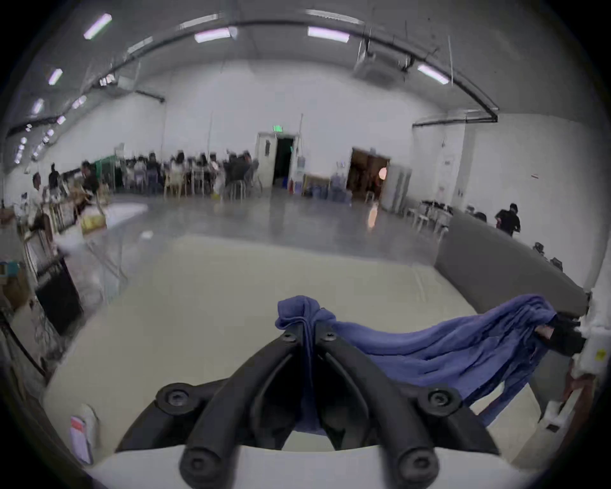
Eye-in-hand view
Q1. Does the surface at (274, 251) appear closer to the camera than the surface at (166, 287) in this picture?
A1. No.

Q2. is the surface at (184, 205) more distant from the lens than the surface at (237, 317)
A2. Yes.

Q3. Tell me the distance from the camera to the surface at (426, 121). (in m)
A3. 5.12 m.

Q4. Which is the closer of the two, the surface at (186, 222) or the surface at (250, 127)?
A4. The surface at (186, 222).

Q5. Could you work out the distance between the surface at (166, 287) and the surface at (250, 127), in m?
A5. 6.87 m.

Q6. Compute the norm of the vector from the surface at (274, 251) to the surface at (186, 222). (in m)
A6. 2.51 m.

